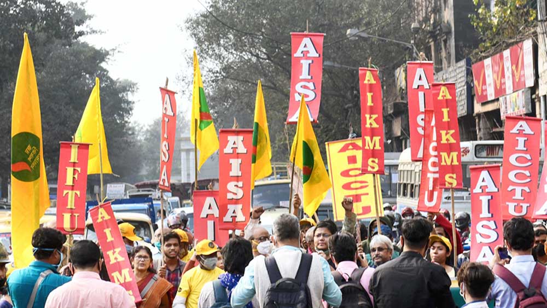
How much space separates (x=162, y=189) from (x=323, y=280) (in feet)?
24.2

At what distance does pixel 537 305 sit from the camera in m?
9.56

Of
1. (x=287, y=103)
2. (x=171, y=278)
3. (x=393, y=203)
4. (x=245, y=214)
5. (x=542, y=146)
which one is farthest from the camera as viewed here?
(x=287, y=103)

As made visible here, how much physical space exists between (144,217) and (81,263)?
1626 cm

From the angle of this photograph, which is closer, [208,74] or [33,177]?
[33,177]

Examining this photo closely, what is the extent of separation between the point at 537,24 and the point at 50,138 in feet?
109

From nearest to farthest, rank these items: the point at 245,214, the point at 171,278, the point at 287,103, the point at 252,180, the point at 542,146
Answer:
the point at 171,278 < the point at 245,214 < the point at 252,180 < the point at 542,146 < the point at 287,103

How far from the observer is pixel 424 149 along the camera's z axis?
57.4 feet

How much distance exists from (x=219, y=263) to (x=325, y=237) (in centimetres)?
113

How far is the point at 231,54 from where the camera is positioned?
70.4 metres

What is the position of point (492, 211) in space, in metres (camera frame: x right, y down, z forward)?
(1.94, 0.51, 13.82)

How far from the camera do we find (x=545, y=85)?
4182 cm

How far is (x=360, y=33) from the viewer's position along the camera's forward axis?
189ft

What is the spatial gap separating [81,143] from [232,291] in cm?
638

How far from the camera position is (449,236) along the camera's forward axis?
15.5m

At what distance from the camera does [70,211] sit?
50.4 ft

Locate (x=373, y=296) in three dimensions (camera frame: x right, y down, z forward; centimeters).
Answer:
(64, 92, 1001)

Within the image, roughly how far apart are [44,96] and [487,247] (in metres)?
65.7

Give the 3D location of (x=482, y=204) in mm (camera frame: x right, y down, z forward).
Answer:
(1864, 453, 13898)

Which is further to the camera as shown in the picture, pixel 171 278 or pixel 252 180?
pixel 252 180

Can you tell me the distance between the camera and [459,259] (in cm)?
1529

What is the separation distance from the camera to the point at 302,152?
17.3 m

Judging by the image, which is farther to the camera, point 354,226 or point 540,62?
point 540,62
